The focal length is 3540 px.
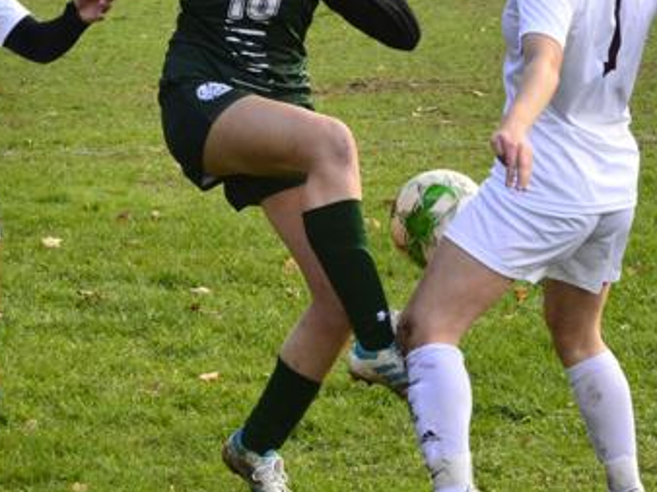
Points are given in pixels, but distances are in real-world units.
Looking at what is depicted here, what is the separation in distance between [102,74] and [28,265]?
1439cm

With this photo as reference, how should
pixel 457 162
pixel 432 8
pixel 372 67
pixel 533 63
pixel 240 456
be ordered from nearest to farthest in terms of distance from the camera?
pixel 533 63 → pixel 240 456 → pixel 457 162 → pixel 372 67 → pixel 432 8

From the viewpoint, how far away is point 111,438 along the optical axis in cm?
1177

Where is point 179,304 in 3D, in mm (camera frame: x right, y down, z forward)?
(-638, 250, 15201)

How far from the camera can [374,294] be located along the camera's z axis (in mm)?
9267

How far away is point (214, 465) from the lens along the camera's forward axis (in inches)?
438

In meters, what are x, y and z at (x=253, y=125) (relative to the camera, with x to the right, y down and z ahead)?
(-0.20, -0.32, 9.33)

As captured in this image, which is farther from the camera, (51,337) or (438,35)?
(438,35)

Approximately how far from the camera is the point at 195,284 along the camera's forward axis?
1591cm

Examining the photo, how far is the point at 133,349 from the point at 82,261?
3.01 m

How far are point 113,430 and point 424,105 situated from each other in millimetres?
14828

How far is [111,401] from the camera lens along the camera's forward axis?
12554mm

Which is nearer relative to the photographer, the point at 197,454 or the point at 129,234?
the point at 197,454

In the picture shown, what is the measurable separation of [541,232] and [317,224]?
0.76 metres

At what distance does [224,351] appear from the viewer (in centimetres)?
1382

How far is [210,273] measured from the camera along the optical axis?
53.2 feet

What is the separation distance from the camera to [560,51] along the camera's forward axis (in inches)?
330

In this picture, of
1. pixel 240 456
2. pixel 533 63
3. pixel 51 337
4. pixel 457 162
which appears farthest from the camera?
pixel 457 162

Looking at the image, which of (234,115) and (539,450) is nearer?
(234,115)

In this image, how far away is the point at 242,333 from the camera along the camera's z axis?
14.3 metres

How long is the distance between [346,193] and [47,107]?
1868cm

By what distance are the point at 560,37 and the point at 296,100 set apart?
62.7 inches

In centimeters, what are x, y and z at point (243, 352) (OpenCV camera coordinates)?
(-33, 41, 1373)
